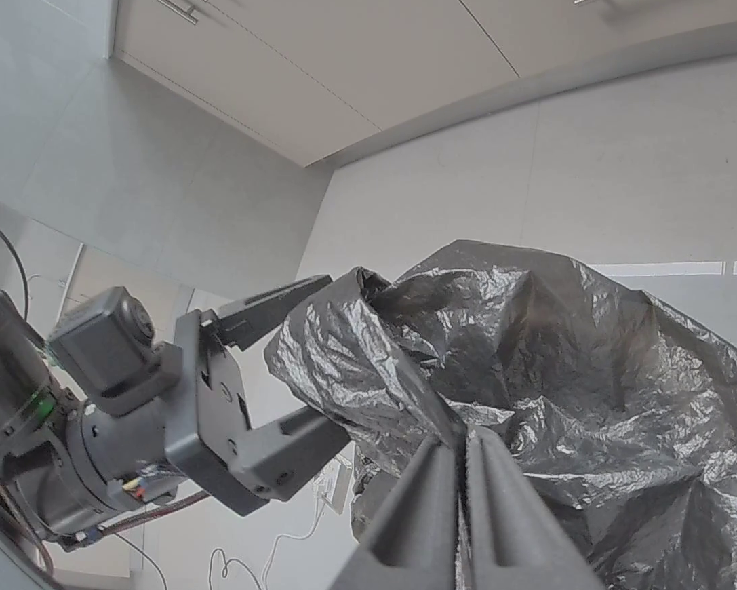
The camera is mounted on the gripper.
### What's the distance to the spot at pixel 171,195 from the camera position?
Roughly 89.8 centimeters

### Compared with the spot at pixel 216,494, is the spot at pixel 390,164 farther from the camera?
Yes

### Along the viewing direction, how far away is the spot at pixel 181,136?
Roughly 89.0 centimeters

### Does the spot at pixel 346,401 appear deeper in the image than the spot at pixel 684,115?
No

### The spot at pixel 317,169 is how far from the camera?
Roughly 115.8 centimeters

